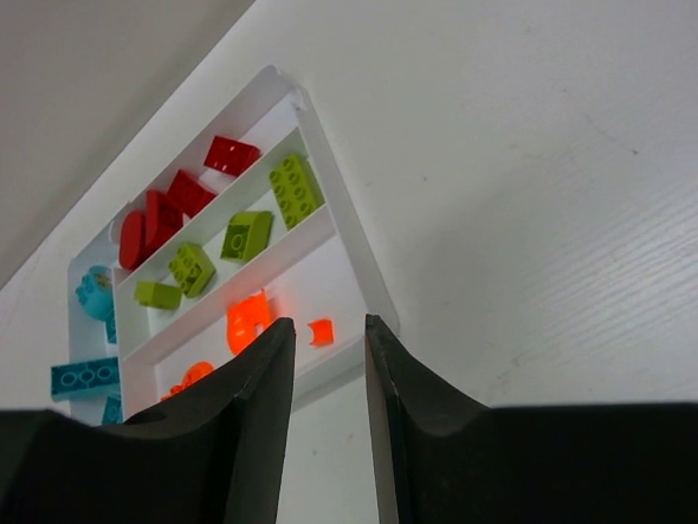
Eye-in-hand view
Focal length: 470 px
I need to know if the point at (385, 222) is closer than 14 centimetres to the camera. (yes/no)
No.

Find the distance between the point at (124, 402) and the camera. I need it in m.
About 0.408 metres.

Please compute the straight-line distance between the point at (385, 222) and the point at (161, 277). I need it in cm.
About 25.9 centimetres.

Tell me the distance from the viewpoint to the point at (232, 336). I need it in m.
About 0.368 metres.

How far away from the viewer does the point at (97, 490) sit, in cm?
About 4.0 centimetres.

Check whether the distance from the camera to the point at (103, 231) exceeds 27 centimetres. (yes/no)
Yes.

